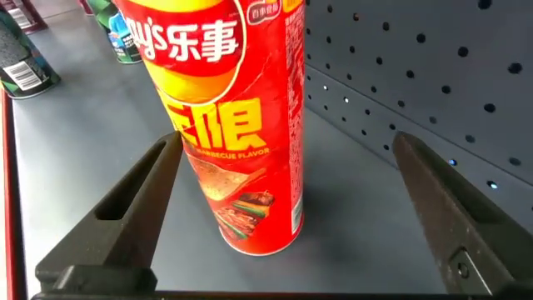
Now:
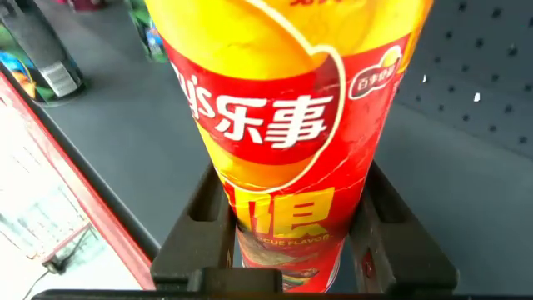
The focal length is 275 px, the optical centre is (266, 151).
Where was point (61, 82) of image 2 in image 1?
[24, 77]
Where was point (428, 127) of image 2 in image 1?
[346, 153]
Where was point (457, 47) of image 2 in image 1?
[364, 64]
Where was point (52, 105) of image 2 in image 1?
[19, 97]
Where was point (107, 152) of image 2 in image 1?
[34, 144]
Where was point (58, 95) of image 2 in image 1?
[22, 88]
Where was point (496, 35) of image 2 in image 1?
[394, 52]
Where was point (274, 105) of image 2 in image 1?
moved
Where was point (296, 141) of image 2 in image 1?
moved
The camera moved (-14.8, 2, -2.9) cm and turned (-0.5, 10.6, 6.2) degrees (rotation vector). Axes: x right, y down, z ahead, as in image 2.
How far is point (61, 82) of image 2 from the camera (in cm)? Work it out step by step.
Same point in image 1: (24, 77)
Lens distortion: small
Without the rotation = (24, 77) rotated by (0.5, -10.6, -6.2) degrees = (-95, 93)
Shift in x = -95 - 61 = -156 px
Pixels from centre = -95 - 266 = -361 px
Depth = (focal length × move right - pixels from centre × move ahead) / shift = (275 × (-14.8) - (-361) × (-2.9)) / (-156) = (-4070 - 1046.9) / (-156) = -5116.9 / (-156) = 32.8 cm
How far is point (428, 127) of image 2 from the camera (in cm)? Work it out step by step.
Same point in image 1: (346, 153)
Lens distortion: small
Without the rotation = (346, 153) rotated by (0.5, -10.6, -6.2) degrees = (293, 145)
Shift in x = 293 - 428 = -135 px
Pixels from centre = 293 - 266 = 27 px
Depth = (focal length × move right - pixels from centre × move ahead) / shift = (275 × (-14.8) - 27 × (-2.9)) / (-135) = (-4070 - (-78.3)) / (-135) = -3991.7 / (-135) = 29.6 cm
